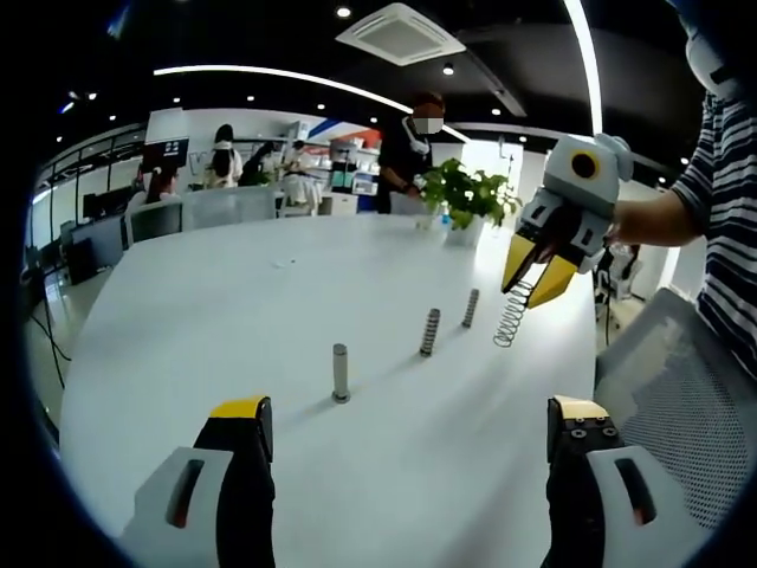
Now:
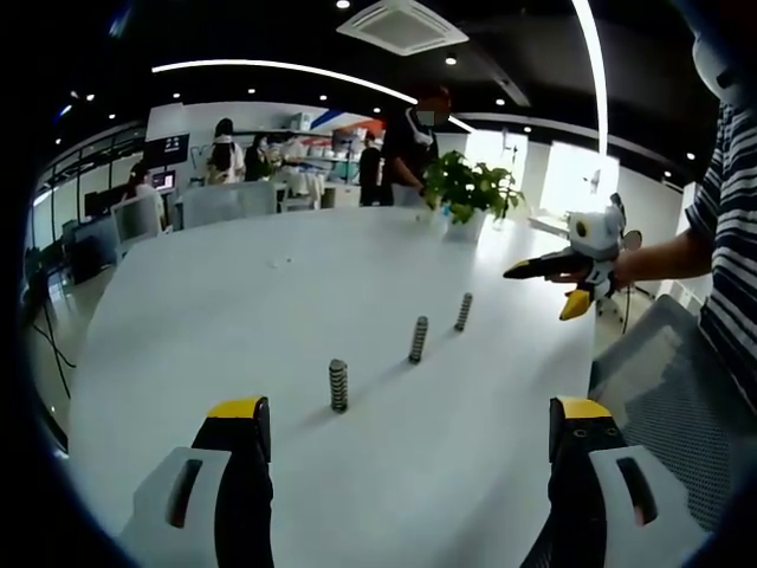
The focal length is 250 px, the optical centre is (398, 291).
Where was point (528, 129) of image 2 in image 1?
[523, 139]
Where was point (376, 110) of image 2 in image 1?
[373, 120]
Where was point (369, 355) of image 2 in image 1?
[379, 349]
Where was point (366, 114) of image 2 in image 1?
[362, 123]
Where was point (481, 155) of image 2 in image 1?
[479, 164]
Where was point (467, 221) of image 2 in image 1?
[467, 228]
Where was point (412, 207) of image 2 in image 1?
[411, 215]
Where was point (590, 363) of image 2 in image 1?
[594, 358]
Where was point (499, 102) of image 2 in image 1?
[495, 112]
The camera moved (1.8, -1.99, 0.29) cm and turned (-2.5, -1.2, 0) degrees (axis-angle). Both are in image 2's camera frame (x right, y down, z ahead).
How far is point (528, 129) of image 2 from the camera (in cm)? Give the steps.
In image 1: (523, 139)
Lens distortion: too large to triangulate
Depth ≈ 320.8 cm
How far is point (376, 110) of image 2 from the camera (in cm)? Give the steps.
In image 1: (373, 120)
Lens distortion: too large to triangulate
Depth ≈ 423.7 cm
